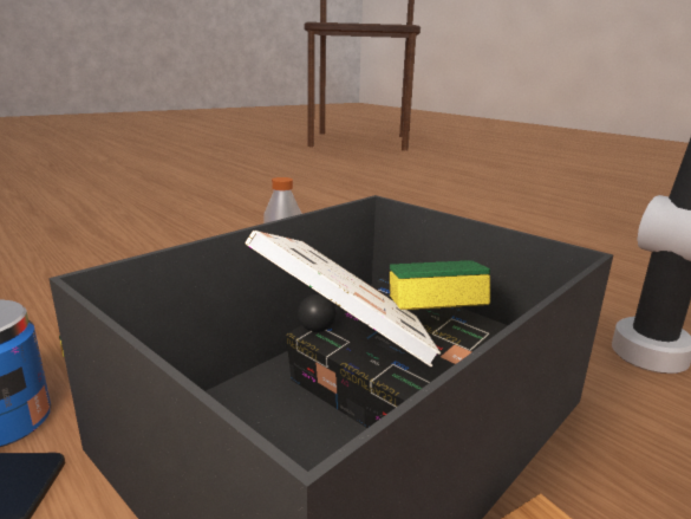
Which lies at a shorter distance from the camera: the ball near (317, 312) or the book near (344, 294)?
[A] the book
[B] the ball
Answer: A
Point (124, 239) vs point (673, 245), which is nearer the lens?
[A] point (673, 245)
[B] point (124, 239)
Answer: A
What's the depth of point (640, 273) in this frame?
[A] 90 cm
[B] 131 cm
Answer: A
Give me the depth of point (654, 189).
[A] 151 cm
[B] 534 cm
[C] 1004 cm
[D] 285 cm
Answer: A
